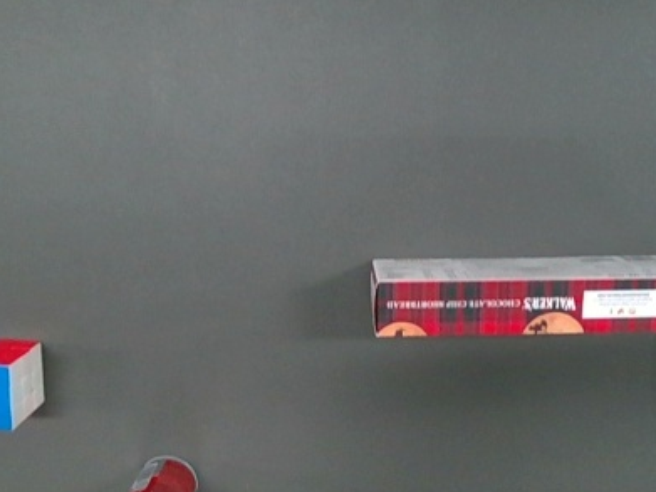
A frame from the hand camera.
The depth of the box at x=541, y=298 is 18 inches.
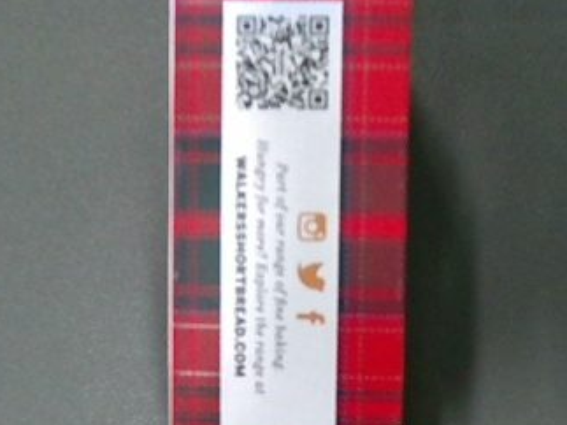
The depth of point x=83, y=215 is 8 inches.
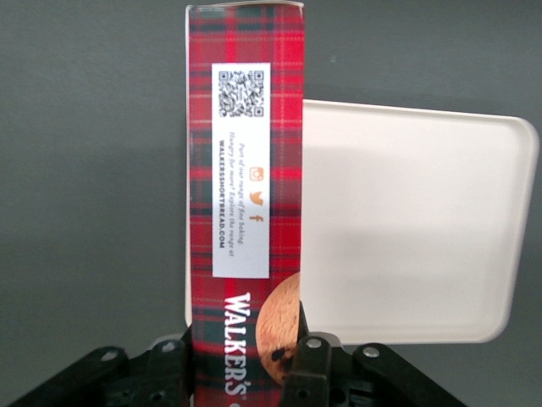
The depth of the tray at x=415, y=229 is 15 inches.
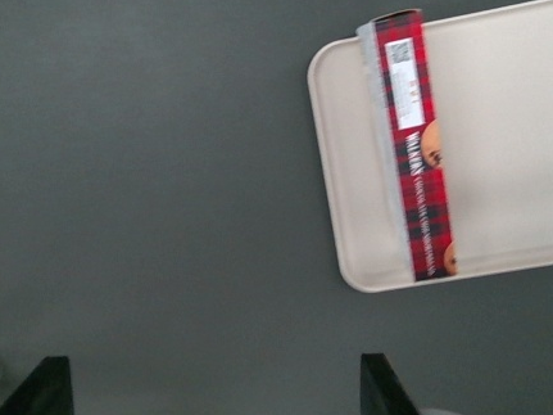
The depth of point x=481, y=141 is 20 inches.
